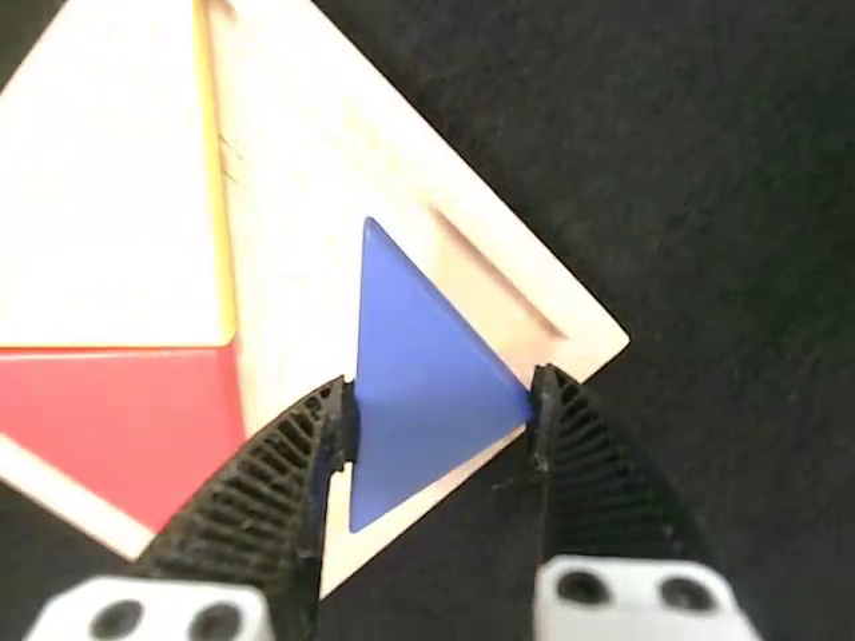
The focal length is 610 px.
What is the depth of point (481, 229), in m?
0.124
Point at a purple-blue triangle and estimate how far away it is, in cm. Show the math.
Position in the image: (437, 397)
Endpoints: (357, 375), (517, 381)
Span in pixels = √((517 - 357)² + (381 - 375)²) = 160 px
True span ≈ 3.3 cm
Distance = focal length · true span / span in pixels = 610 · 3.3 / 160 = 12.6 cm
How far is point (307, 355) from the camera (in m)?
0.138
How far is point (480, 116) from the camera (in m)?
0.124
